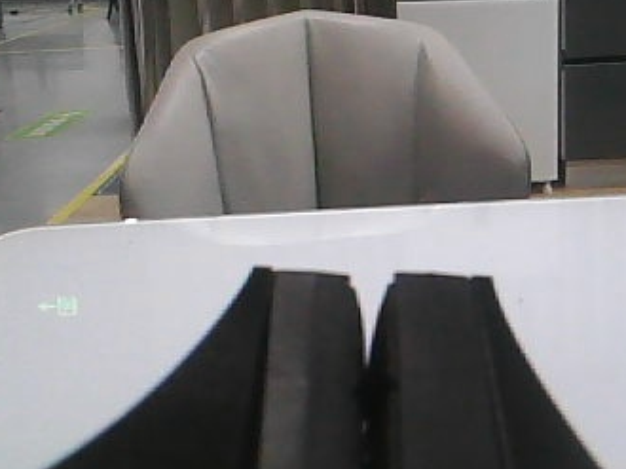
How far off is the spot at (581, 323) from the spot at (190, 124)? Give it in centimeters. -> Straight line: 62.2 centimeters.
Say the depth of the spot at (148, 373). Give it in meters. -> 0.620 meters or so.
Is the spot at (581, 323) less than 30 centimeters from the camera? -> Nope
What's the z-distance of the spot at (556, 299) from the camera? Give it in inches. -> Around 27.1 inches.
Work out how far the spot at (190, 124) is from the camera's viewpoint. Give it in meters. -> The camera is 1.131 meters from the spot at (190, 124).
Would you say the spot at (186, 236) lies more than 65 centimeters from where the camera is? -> Yep
